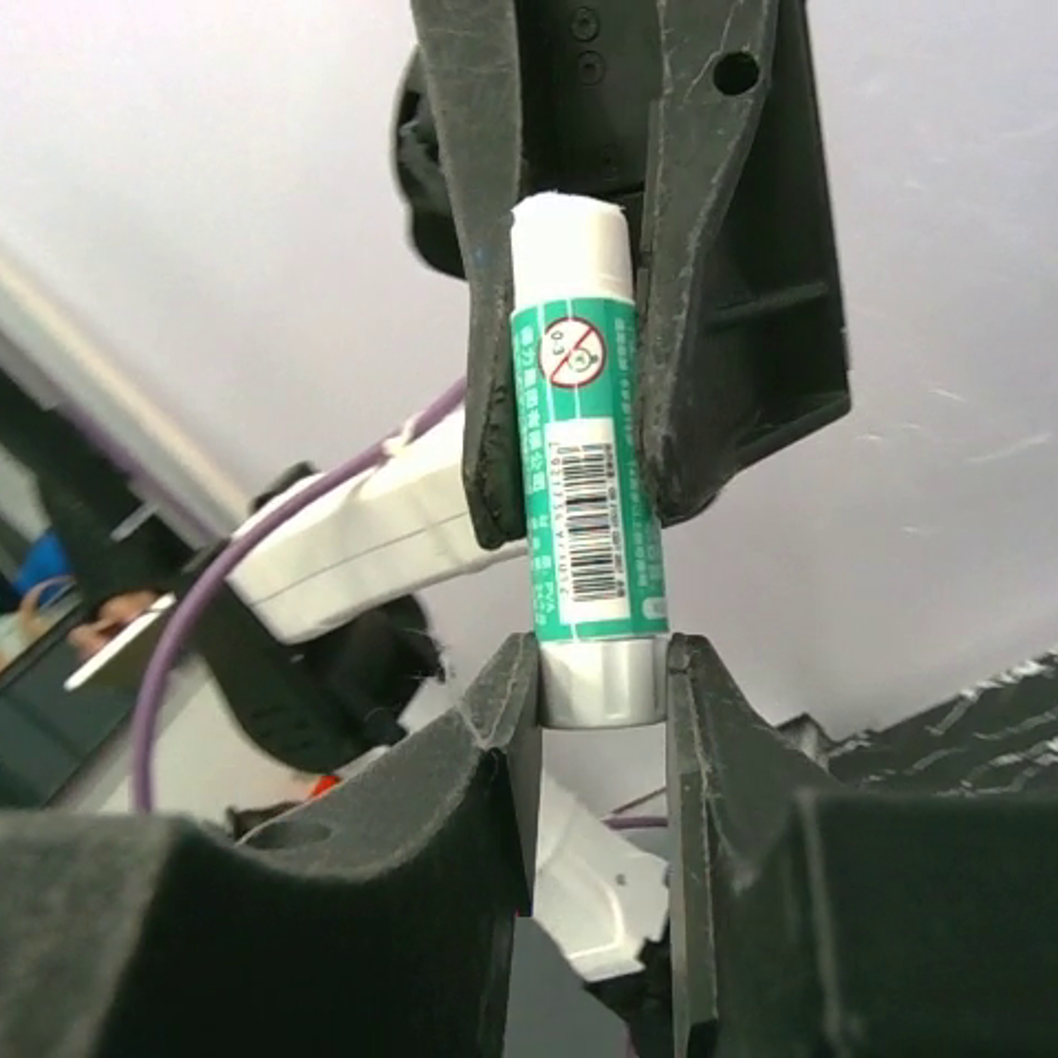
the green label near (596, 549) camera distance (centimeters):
13.2
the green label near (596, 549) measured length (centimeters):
4.7
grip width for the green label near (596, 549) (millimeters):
15
